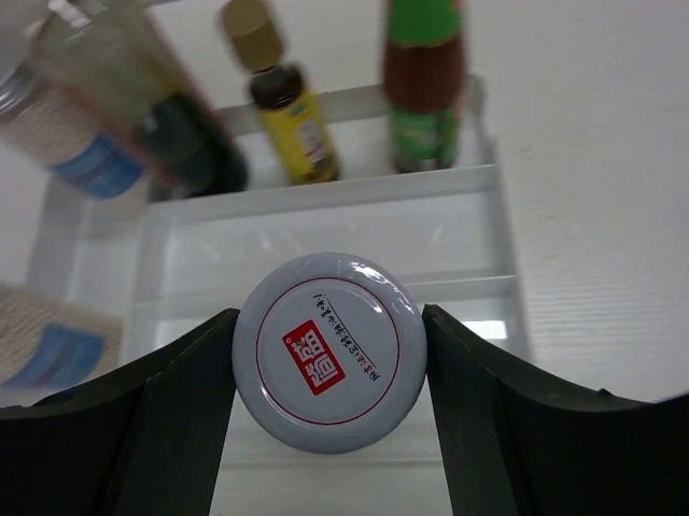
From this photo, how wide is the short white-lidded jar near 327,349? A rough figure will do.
The span of the short white-lidded jar near 327,349 from edge to edge is 6 centimeters.

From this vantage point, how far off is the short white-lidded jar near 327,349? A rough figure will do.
The short white-lidded jar near 327,349 appears at a camera distance of 12 centimeters.

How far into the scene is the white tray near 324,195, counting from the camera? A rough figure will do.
The white tray near 324,195 sits 33 centimeters from the camera.

